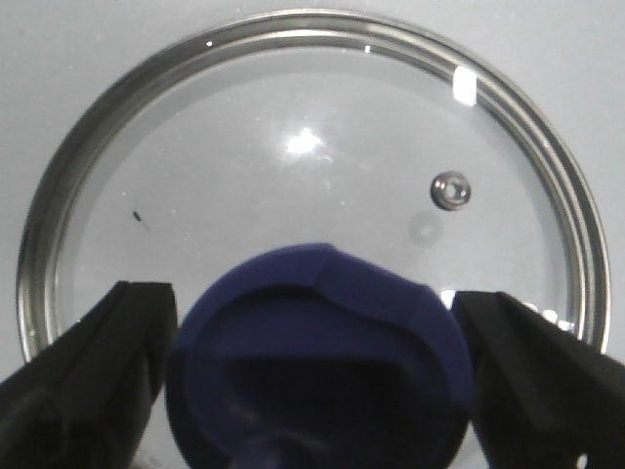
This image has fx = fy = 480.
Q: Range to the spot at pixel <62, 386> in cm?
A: roughly 7.3 cm
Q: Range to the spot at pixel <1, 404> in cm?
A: roughly 6.9 cm
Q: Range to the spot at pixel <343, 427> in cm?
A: roughly 8.9 cm
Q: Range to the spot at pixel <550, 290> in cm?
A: roughly 15.0 cm
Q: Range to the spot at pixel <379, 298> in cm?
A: roughly 8.7 cm
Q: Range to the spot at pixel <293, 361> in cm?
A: roughly 8.8 cm
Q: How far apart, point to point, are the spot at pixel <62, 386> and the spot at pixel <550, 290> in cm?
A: roughly 13.5 cm
